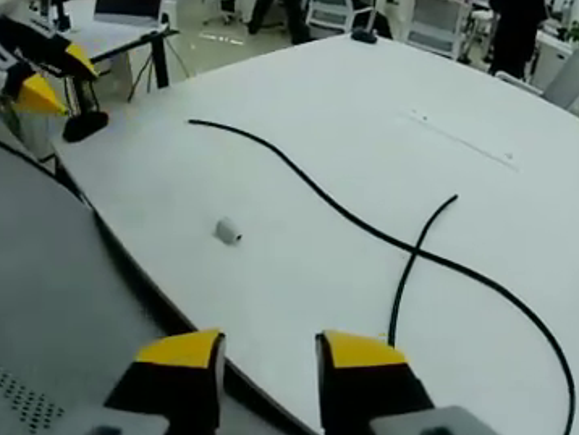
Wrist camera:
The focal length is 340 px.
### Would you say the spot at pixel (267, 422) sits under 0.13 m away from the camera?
No.

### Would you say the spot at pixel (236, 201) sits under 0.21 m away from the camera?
No.

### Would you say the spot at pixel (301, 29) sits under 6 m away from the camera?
Yes.

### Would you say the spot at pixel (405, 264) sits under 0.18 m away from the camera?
No.

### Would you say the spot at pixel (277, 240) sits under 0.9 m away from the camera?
Yes.

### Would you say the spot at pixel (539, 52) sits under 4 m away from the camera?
Yes.

